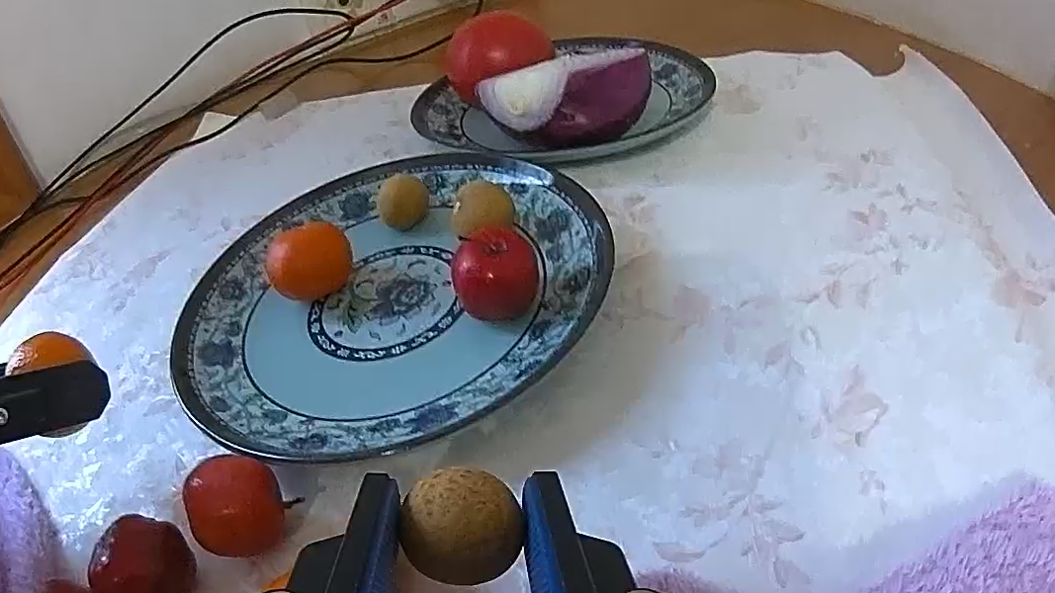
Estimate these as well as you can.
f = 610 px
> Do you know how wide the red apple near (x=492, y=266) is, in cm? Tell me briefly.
The red apple near (x=492, y=266) measures 2.9 cm across.
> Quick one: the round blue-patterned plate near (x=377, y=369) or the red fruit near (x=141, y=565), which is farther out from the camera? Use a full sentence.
Given the red fruit near (x=141, y=565) and the round blue-patterned plate near (x=377, y=369), the farther one from the lens is the round blue-patterned plate.
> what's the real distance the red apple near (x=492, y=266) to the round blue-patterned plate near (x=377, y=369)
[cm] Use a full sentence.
The red apple near (x=492, y=266) and the round blue-patterned plate near (x=377, y=369) sit about 5.4 cm from each other.
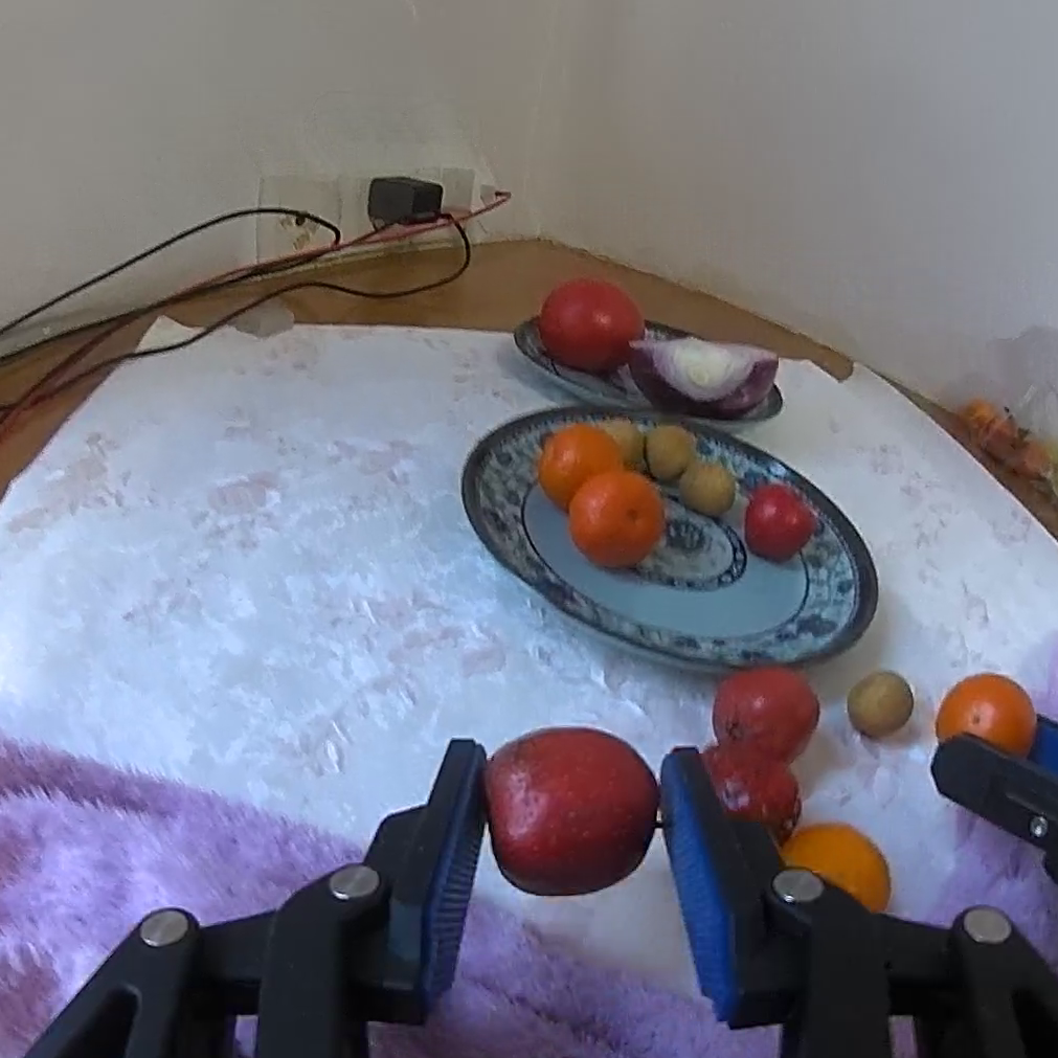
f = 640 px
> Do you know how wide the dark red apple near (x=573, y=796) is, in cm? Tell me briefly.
The dark red apple near (x=573, y=796) measures 2.9 cm across.
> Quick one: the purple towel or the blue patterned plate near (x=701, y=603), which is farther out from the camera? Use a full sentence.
Given the blue patterned plate near (x=701, y=603) and the purple towel, the farther one from the lens is the blue patterned plate.
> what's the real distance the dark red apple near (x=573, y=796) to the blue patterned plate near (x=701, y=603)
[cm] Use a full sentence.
The dark red apple near (x=573, y=796) and the blue patterned plate near (x=701, y=603) sit about 14.5 cm from each other.
